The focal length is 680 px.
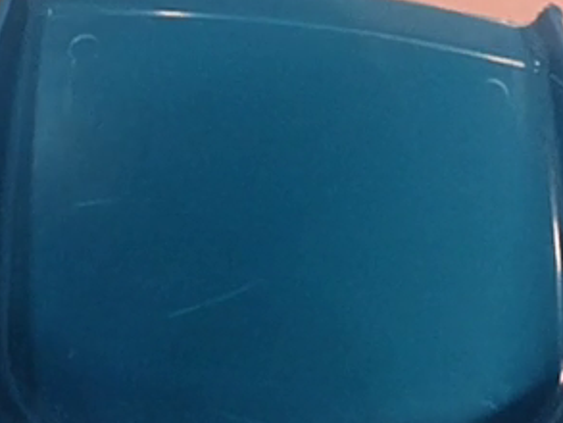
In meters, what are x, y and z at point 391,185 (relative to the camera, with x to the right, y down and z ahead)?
(0.020, -0.005, 0.124)

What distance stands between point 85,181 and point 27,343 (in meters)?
0.03

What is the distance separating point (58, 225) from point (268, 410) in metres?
0.05

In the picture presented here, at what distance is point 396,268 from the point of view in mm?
117

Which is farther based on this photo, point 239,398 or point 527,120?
point 527,120

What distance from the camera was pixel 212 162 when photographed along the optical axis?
122 millimetres

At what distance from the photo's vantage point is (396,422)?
4.13 inches

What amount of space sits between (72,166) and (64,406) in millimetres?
43

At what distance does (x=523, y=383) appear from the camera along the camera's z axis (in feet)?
0.36

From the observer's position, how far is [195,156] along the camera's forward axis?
0.12 m

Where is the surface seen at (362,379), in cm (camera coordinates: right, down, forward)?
(1.3, 2.7, 10.8)

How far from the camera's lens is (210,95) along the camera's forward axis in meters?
0.13

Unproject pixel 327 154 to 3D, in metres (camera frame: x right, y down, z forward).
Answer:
(0.008, -0.010, 0.125)

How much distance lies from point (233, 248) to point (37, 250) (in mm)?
34

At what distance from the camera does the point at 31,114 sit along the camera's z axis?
12.2 cm

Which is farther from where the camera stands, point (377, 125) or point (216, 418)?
point (377, 125)

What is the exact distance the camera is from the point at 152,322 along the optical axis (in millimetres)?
108

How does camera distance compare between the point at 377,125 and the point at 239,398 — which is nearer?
the point at 239,398

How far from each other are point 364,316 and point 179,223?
0.115 ft

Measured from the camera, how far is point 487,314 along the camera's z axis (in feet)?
0.38

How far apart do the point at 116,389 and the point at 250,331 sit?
2.4 cm
